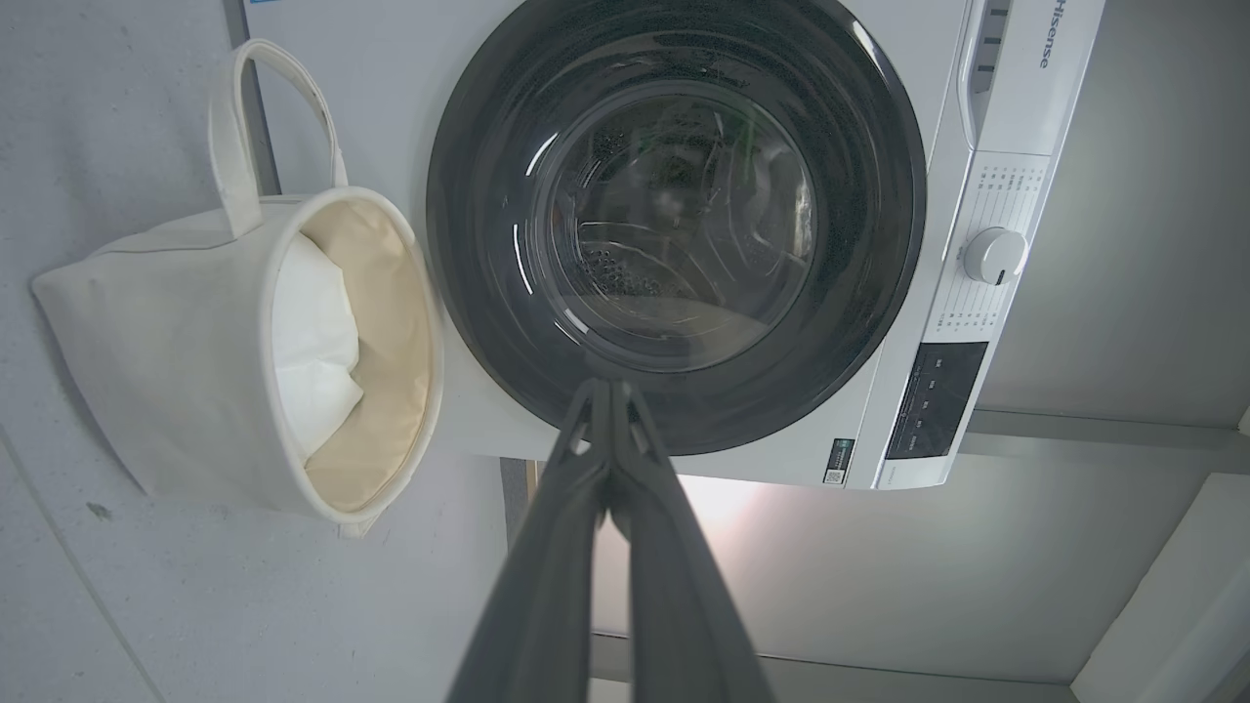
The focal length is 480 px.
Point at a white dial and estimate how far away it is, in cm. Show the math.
Position in the image: (995, 256)
Edges: (965, 247), (1020, 263)
Size in the image = √((1020 - 965)² + (263 - 247)²) = 57 px
Physical size ≈ 5.0 cm
Distance = focal length × physical size / size in the image = 480 × 5.0 / 57 = 42.1 cm
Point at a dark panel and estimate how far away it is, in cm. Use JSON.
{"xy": [937, 399], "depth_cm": 51.8}
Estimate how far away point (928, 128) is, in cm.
41.5
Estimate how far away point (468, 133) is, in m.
0.440
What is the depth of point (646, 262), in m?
0.534
